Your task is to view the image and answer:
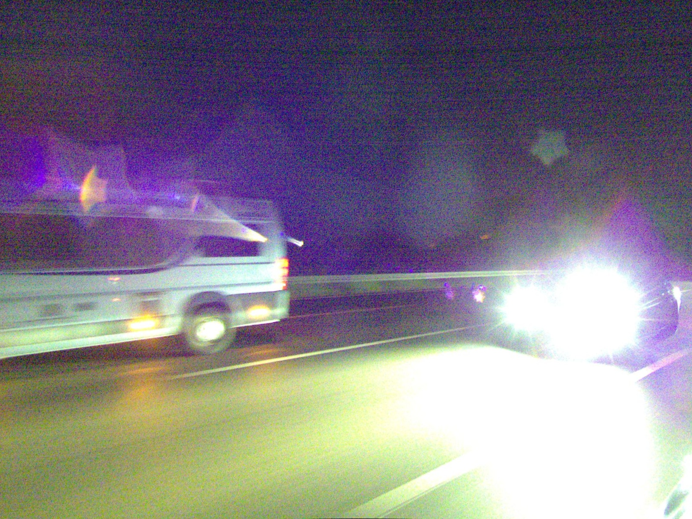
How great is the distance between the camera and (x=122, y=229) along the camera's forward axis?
606cm

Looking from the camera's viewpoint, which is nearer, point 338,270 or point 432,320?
point 432,320

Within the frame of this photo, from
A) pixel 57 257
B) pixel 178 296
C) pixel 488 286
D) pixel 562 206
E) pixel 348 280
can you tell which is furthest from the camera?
pixel 562 206

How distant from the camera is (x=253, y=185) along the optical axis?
802 cm

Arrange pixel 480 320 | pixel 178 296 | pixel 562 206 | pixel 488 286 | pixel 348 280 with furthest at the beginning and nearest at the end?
pixel 562 206 → pixel 488 286 → pixel 348 280 → pixel 480 320 → pixel 178 296

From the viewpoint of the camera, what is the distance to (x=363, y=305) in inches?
529

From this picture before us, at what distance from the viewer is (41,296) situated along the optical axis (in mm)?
5471

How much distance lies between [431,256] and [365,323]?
21108 millimetres

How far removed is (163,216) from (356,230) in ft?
61.7

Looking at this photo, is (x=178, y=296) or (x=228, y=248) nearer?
(x=178, y=296)

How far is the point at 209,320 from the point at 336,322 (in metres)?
3.57

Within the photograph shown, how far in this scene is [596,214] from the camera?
36.9m

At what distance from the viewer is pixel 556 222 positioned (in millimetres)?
41337

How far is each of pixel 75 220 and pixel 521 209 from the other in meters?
41.5

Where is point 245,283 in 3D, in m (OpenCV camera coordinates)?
(-1.65, 0.39, 7.14)

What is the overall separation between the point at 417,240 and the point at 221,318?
62.8ft

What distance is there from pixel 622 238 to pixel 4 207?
187 feet

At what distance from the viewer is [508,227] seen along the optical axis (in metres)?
35.0

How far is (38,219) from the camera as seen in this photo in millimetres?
5424

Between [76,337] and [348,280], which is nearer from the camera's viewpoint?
[76,337]

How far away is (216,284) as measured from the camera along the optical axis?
6.85 meters

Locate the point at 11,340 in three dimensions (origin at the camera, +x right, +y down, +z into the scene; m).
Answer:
(-3.99, 0.93, 5.29)

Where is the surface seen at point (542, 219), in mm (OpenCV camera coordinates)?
(18703, -3686, 40153)
